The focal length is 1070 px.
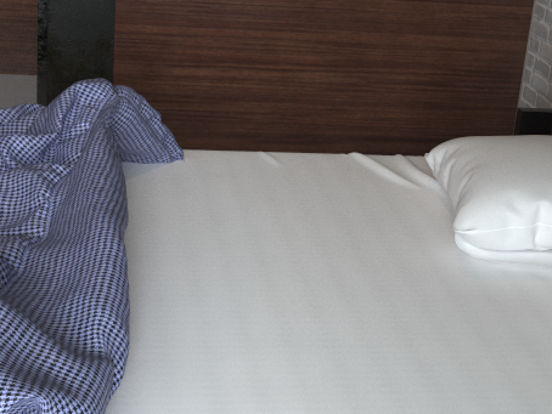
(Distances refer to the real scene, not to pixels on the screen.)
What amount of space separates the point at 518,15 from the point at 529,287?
199 cm

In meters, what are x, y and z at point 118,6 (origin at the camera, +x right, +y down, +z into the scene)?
(-0.54, -0.69, 3.68)

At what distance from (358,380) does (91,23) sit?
2360 millimetres

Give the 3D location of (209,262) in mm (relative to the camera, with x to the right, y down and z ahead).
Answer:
(-132, 110, 2141)

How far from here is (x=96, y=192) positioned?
6.40ft

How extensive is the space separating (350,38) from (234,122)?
1.71ft

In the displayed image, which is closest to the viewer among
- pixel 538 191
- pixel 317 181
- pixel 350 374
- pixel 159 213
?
pixel 350 374

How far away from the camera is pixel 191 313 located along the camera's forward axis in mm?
1932

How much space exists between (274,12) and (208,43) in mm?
256

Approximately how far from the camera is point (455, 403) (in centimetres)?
172

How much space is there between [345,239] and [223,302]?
0.42 metres

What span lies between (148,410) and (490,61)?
2667mm

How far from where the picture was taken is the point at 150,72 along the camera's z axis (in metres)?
3.78

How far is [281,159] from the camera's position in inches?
109

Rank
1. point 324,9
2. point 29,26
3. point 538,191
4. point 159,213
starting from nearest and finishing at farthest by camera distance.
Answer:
1. point 538,191
2. point 159,213
3. point 324,9
4. point 29,26

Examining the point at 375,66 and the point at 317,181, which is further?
the point at 375,66

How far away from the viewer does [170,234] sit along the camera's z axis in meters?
2.25

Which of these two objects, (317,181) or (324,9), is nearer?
(317,181)

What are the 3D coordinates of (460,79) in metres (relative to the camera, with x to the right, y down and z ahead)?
(0.68, -0.47, 3.97)

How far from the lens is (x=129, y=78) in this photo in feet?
12.4

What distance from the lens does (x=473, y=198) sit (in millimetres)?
2225

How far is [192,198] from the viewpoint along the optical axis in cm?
246

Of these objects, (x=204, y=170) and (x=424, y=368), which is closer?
(x=424, y=368)
